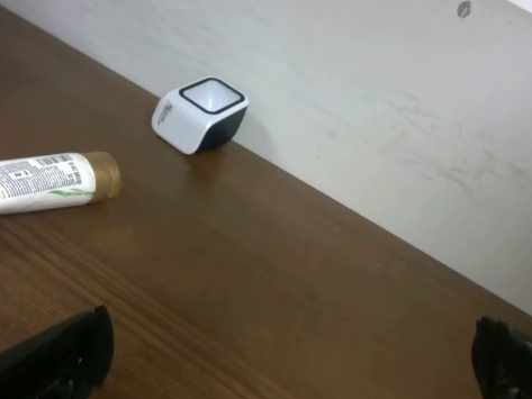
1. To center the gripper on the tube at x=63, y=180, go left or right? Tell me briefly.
For the tube at x=63, y=180, it's left.
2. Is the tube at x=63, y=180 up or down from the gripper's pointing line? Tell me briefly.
Go down.
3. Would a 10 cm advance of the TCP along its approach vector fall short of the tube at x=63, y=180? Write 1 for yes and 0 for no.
1
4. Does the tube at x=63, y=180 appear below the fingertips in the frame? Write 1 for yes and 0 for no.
0.
